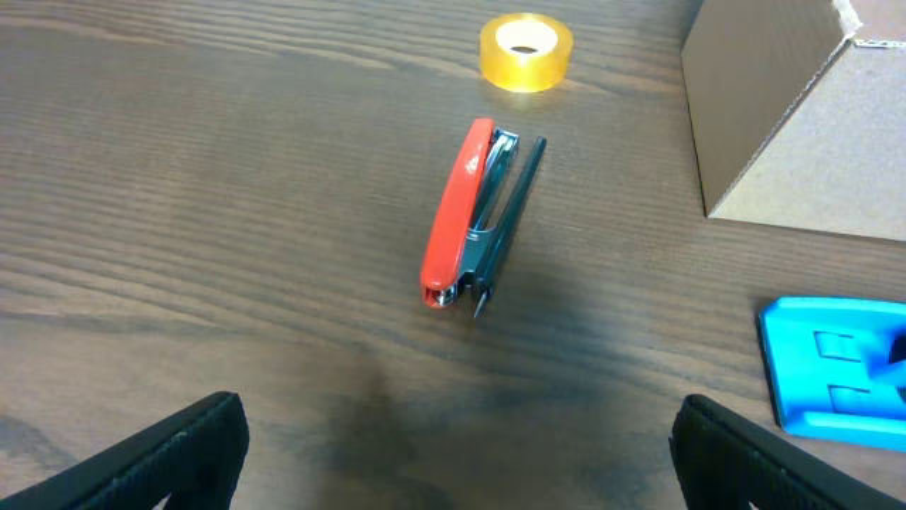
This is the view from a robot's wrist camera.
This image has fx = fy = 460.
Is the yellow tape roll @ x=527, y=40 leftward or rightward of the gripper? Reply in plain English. Right, that's it.
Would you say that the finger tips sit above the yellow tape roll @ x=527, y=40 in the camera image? No.
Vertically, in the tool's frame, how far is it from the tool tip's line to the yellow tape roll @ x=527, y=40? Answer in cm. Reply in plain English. Target offset 6.7 centimeters up.
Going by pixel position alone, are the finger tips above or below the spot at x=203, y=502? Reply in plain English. The finger tips appear above the spot at x=203, y=502 in the picture.
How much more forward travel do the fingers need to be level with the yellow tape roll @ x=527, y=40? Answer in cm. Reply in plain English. Around 24.1 centimeters forward.
